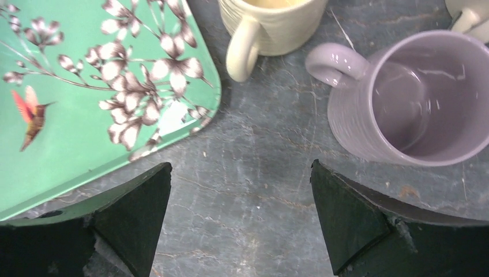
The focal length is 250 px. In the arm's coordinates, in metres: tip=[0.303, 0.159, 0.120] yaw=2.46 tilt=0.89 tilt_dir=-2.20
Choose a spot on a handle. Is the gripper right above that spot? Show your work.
Handle: pixel (331, 60)
Going straight down, the gripper lands at: (249, 155)
Gap right in the picture ≈ 0.064 m
Gap up in the picture ≈ 0.075 m
Picture right, in the arm's axes = (cos(yaw), sin(yaw)) = (cos(2.46), sin(2.46)) = (-0.777, 0.630)
Picture up, in the arm's axes = (-sin(yaw), cos(yaw)) = (-0.630, -0.777)
Move = gap right * picture right + gap up * picture up = 0.064 * (-0.777, 0.630) + 0.075 * (-0.630, -0.777) = (-0.097, -0.018) m
New position = tip + move = (0.303, 0.159) + (-0.097, -0.018) = (0.206, 0.141) m
Length of the move = sqrt((-0.097)^2 + (-0.018)^2) = 0.099 m
Lined up (within 0.02 m)? 0.099 >= 0.02, so no
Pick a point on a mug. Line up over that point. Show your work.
Mug: pixel (408, 104)
Going straight down, the gripper lands at: (249, 155)
Gap right in the picture ≈ 0.160 m
Gap up in the picture ≈ 0.052 m
Picture right, in the arm's axes = (cos(yaw), sin(yaw)) = (cos(2.46), sin(2.46)) = (-0.777, 0.630)
Picture up, in the arm's axes = (-sin(yaw), cos(yaw)) = (-0.630, -0.777)
Move = gap right * picture right + gap up * picture up = 0.160 * (-0.777, 0.630) + 0.052 * (-0.630, -0.777) = (-0.157, 0.060) m
New position = tip + move = (0.303, 0.159) + (-0.157, 0.060) = (0.146, 0.219) m
Length of the move = sqrt((-0.157)^2 + 0.060^2) = 0.168 m
Lined up before moving (within 0.02 m)? 0.168 >= 0.02, so no
